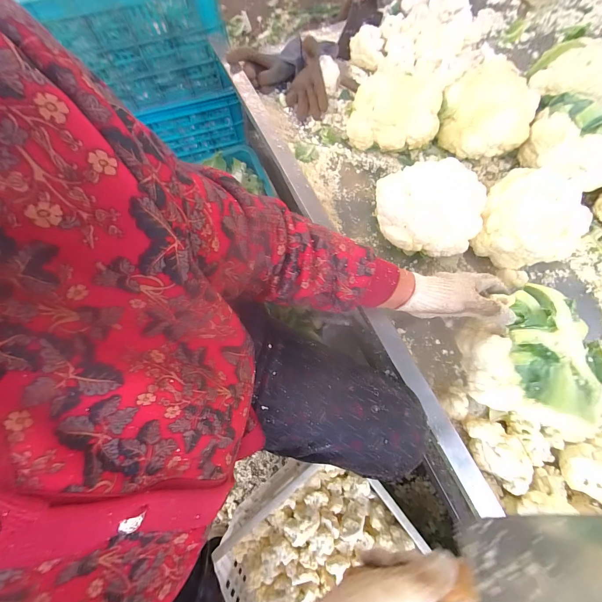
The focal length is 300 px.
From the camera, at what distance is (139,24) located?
677mm

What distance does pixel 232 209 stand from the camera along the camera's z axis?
26.7cm

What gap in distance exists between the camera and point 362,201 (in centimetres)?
62.1

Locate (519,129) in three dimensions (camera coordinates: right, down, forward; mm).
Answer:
(413, -325, 565)

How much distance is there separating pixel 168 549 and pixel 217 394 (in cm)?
11.6

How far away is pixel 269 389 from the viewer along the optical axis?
1.349 ft

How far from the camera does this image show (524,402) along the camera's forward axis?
1.315 ft

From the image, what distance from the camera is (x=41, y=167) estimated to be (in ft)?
0.395

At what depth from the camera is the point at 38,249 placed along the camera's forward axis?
0.131 meters

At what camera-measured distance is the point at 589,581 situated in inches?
9.46

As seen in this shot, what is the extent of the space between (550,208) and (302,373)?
45.9 cm

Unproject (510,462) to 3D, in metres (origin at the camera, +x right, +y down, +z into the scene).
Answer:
(0.294, 0.226, 0.419)

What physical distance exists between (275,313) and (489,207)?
53.5cm

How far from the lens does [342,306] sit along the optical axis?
0.404 meters

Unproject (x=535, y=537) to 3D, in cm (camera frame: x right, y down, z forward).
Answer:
(22.6, 22.7, 28.7)

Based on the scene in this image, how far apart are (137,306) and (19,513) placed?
0.350 feet

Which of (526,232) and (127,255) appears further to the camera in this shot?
(526,232)

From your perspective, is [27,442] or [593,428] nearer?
[27,442]

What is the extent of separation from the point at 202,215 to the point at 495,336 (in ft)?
1.308

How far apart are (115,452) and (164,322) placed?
83mm

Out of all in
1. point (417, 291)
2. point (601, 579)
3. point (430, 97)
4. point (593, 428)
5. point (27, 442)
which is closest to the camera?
point (27, 442)

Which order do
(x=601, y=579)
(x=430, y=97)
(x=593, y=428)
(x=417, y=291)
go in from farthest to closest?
1. (x=430, y=97)
2. (x=593, y=428)
3. (x=417, y=291)
4. (x=601, y=579)
